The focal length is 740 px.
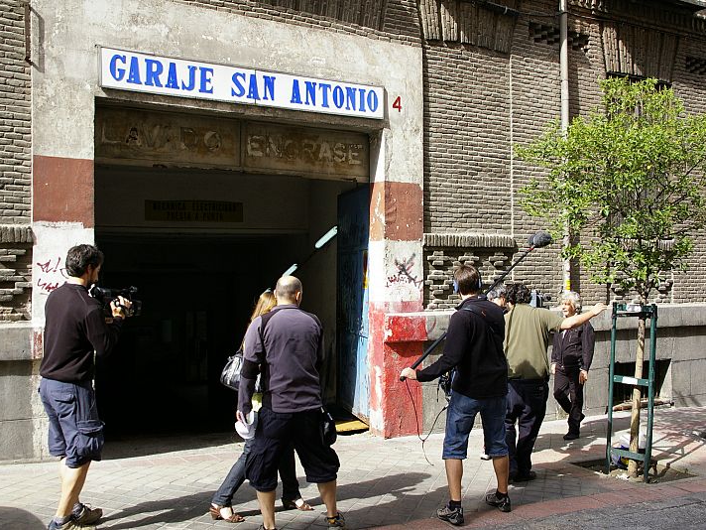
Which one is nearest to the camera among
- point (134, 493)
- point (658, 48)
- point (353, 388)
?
point (134, 493)

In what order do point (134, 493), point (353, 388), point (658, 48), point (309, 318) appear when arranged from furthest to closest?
point (658, 48) > point (353, 388) > point (134, 493) > point (309, 318)

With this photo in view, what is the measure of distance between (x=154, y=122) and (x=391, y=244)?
3.02 meters

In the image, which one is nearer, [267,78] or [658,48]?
[267,78]

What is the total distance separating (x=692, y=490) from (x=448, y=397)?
8.27 ft

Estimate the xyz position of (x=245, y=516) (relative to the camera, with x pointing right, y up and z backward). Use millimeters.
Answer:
(-802, -1875, -5518)

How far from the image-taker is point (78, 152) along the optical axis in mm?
7108

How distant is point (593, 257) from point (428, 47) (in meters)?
3.60

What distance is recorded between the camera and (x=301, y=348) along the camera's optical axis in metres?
4.91

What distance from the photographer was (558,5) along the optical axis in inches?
408

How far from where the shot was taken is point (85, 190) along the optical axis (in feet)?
23.4

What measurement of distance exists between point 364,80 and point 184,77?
217cm

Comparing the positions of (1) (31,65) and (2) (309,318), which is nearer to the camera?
(2) (309,318)

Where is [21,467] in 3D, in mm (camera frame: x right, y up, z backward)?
(-3009, -1840, -6728)

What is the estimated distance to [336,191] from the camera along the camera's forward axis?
1053cm

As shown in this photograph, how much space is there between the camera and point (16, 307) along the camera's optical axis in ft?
22.7

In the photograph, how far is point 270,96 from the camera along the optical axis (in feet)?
26.3

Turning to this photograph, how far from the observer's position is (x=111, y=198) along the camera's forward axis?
1076 centimetres

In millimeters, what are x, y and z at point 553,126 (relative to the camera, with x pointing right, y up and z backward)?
(2325, 1602, -8536)

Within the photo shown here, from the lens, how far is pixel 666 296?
11.4 metres

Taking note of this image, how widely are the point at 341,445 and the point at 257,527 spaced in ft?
10.2

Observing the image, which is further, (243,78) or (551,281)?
(551,281)

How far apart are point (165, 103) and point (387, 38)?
2908 millimetres
